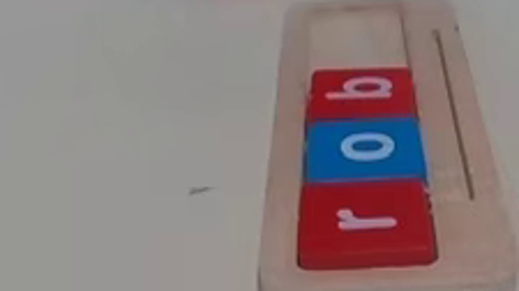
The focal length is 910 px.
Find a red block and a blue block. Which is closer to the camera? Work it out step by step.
Red block: pixel (358, 225), depth ≈ 22.6 cm
Blue block: pixel (342, 148), depth ≈ 25.4 cm
Depths: 22.6 < 25.4
Closer to the camera: red block
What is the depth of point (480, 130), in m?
0.267
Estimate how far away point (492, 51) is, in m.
0.316
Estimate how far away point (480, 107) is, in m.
0.285
